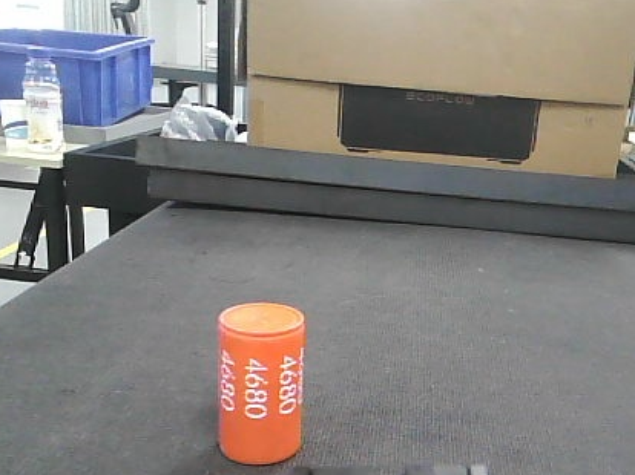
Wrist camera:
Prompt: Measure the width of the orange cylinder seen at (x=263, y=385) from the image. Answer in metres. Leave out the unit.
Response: 0.044

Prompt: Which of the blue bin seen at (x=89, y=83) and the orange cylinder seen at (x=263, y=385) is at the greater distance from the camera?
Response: blue bin

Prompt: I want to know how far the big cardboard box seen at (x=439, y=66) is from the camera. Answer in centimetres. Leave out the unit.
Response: 88.4

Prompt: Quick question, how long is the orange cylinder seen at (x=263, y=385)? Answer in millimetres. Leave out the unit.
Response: 87

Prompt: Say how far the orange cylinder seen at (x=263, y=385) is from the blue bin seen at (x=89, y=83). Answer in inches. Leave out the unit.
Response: 50.5

